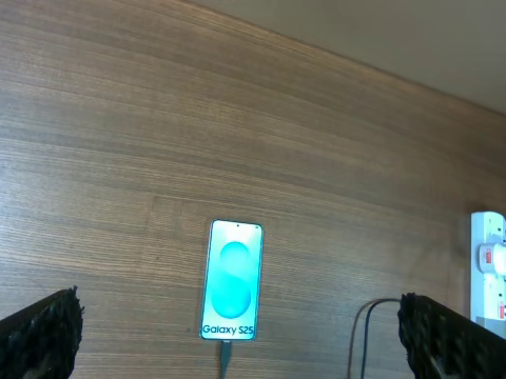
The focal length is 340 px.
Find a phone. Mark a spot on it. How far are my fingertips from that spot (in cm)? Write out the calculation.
Where the fingertips would meet: at (244, 310), depth ≈ 9.5 cm
Phone: at (236, 237), depth ≈ 44.2 cm
Forward = object depth - fingertip depth = 44.2 - 9.5 = 34.7 cm
Right of the fingertips ≈ -1.3 cm
Down from the fingertips ≈ 2.7 cm
Straight-line distance = √(forward² + right² + down²) = √(34.7² + (-1.3)² + 2.7²) = 34.8 cm
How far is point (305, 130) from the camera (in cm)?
51.4
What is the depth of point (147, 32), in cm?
46.0
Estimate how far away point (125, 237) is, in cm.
40.7
